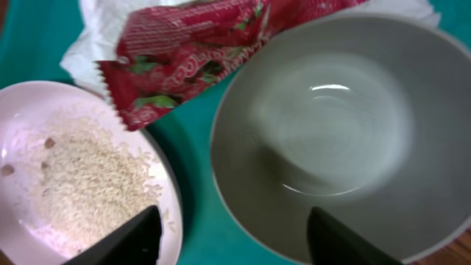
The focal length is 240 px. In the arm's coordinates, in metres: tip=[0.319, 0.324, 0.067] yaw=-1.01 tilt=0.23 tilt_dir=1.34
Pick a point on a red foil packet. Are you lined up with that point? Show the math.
Red foil packet: pixel (191, 51)
Spot straight below the gripper: (247, 167)
Offset right in the image ≈ -0.021 m
Offset up in the image ≈ 0.064 m
Image right, in the arm's axes = (cos(yaw), sin(yaw)) = (cos(-1.01), sin(-1.01)) = (0.532, -0.847)
Image up, in the arm's axes = (-sin(yaw), cos(yaw)) = (0.847, 0.532)
Move = offset right × image right + offset up × image up = -0.021 × (0.532, -0.847) + 0.064 × (0.847, 0.532) = (0.043, 0.052) m
Target = tip + move = (0.319, 0.324) + (0.043, 0.052) = (0.362, 0.376) m
Length of the move = √(0.043² + 0.052²) = 0.067 m
Lined up (within 0.02 m)? 0.067 ≥ 0.02, so no
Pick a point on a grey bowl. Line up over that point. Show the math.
Grey bowl: pixel (331, 125)
Spot straight below the gripper: (247, 167)
Offset right in the image ≈ 0.050 m
Offset up in the image ≈ 0.024 m
Image right, in the arm's axes = (cos(yaw), sin(yaw)) = (cos(-1.01), sin(-1.01)) = (0.532, -0.847)
Image up, in the arm's axes = (-sin(yaw), cos(yaw)) = (0.847, 0.532)
Move = offset right × image right + offset up × image up = 0.050 × (0.532, -0.847) + 0.024 × (0.847, 0.532) = (0.047, -0.030) m
Target = tip + move = (0.319, 0.324) + (0.047, -0.030) = (0.366, 0.294) m
Length of the move = √(0.047² + (-0.030)²) = 0.056 m
Lined up already (within 0.02 m)? 0.056 ≥ 0.02, so no
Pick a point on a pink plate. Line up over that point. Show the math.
Pink plate: pixel (29, 110)
Spot straight below the gripper: (247, 167)
Offset right in the image ≈ -0.168 m
Offset up in the image ≈ 0.025 m
Image right, in the arm's axes = (cos(yaw), sin(yaw)) = (cos(-1.01), sin(-1.01)) = (0.532, -0.847)
Image up, in the arm's axes = (-sin(yaw), cos(yaw)) = (0.847, 0.532)
Move = offset right × image right + offset up × image up = -0.168 × (0.532, -0.847) + 0.025 × (0.847, 0.532) = (-0.068, 0.156) m
Target = tip + move = (0.319, 0.324) + (-0.068, 0.156) = (0.251, 0.480) m
Length of the move = √((-0.068)² + 0.156²) = 0.170 m
Lined up already (within 0.02 m)? 0.170 ≥ 0.02, so no
